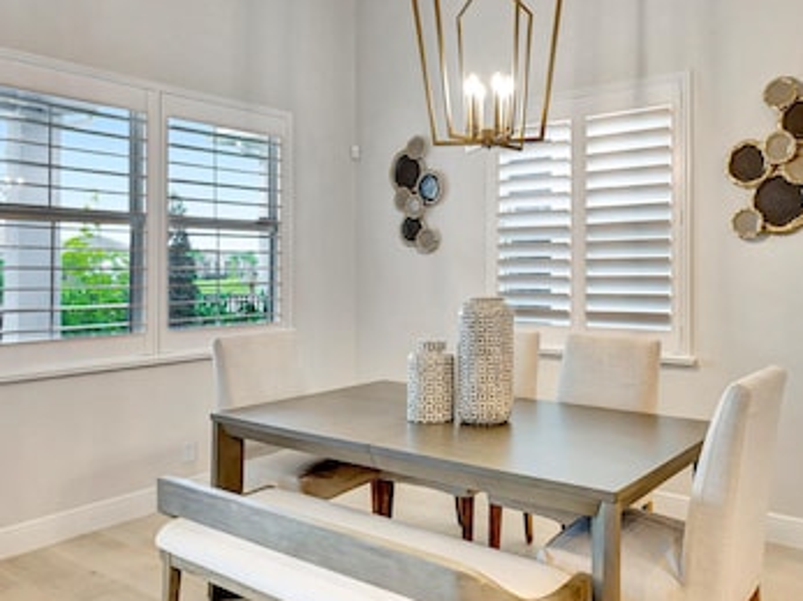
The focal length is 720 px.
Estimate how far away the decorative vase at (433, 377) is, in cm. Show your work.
Endpoints: (430, 340), (430, 424)
Actual span ≈ 29.7 cm
Apparent span = 424 - 340 = 84 px
Depth = focal length * actual span / apparent span = 720 * 29.7 / 84 = 254.6 cm
